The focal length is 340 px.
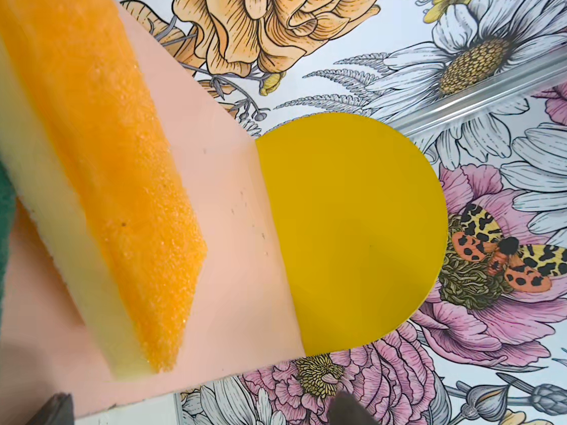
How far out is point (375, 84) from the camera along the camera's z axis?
1.938 ft

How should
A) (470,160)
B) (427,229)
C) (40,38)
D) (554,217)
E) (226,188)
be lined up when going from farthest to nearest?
(470,160), (554,217), (427,229), (226,188), (40,38)

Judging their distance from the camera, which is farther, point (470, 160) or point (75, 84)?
point (470, 160)

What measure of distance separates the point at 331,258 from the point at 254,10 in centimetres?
26.7

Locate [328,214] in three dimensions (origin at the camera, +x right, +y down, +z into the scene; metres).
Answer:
(0.035, 0.002, 0.318)

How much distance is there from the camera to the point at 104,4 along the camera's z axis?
0.343 feet

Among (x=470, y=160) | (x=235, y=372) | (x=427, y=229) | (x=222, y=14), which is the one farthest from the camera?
(x=470, y=160)

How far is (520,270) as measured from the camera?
64.4 centimetres

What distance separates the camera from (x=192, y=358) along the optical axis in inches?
5.95

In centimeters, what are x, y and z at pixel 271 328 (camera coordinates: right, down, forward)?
(-1.1, 7.8, 24.8)

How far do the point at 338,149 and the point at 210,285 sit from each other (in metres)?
0.19

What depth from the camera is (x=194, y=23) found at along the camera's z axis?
367mm

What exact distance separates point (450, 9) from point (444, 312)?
17.18 inches

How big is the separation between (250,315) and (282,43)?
0.34m

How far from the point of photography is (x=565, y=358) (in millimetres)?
608

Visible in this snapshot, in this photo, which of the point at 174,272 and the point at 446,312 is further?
the point at 446,312

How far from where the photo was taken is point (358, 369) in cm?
68.4

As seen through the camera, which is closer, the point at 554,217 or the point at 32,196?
the point at 32,196

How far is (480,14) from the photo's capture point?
525 mm

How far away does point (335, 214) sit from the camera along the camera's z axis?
315 mm

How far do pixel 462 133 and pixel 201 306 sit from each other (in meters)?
0.66

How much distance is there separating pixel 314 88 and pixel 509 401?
0.54 meters

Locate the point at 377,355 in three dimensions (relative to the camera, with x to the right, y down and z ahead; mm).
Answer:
(162, 247, 679)
